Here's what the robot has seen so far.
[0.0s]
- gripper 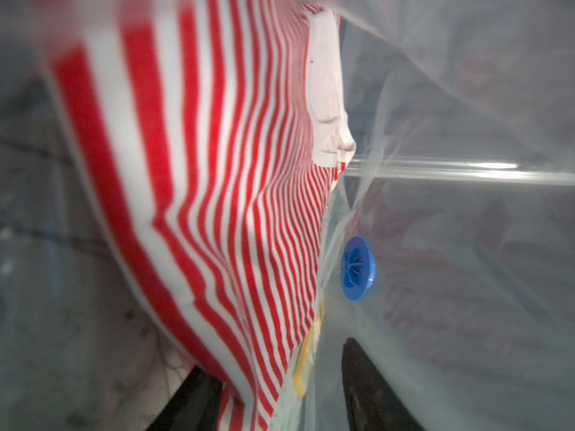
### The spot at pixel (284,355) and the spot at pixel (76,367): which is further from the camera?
The spot at pixel (284,355).

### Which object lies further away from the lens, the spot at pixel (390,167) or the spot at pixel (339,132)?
The spot at pixel (390,167).

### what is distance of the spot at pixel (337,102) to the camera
22.2 centimeters.

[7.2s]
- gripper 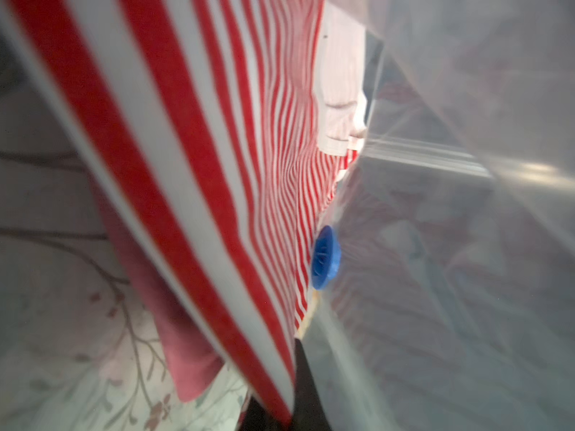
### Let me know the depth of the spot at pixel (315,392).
6.9 centimeters.

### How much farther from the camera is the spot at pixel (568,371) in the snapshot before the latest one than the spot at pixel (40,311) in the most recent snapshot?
33.8 centimeters.

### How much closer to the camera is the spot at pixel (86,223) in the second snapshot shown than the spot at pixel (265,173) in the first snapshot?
3.6 centimeters.

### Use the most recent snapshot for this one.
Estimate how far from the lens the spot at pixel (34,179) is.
6.0 centimeters.

